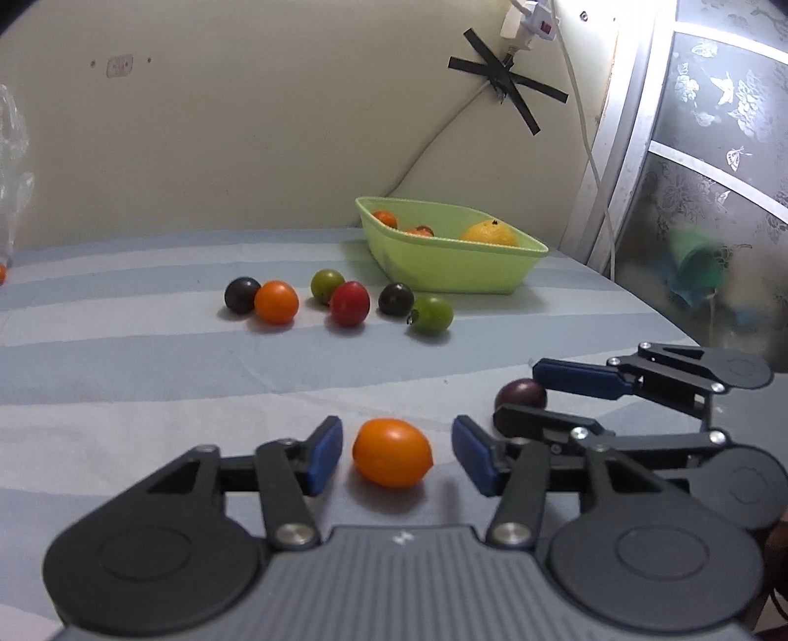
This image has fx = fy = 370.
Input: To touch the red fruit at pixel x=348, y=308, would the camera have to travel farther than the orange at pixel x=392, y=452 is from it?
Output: yes
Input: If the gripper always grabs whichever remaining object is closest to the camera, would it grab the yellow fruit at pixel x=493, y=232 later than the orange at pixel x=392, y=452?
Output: yes
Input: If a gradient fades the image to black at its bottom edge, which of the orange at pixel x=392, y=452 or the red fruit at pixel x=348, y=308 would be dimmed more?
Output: the orange
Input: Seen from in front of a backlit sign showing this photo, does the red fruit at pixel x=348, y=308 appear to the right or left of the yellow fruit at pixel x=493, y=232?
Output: left
